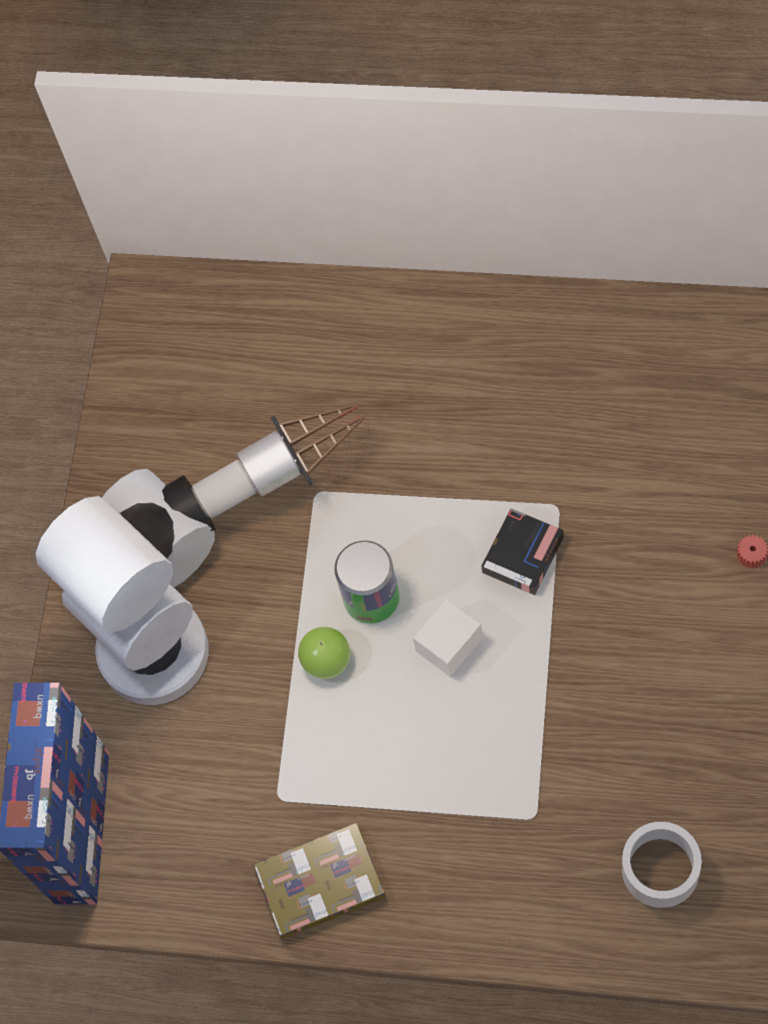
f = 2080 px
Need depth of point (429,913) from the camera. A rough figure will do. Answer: Approx. 8 ft.
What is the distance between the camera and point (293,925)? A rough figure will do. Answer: Approx. 8 ft.
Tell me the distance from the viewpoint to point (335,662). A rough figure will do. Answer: Approx. 9 ft.
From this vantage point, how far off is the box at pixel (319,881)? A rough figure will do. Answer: Approx. 8 ft.
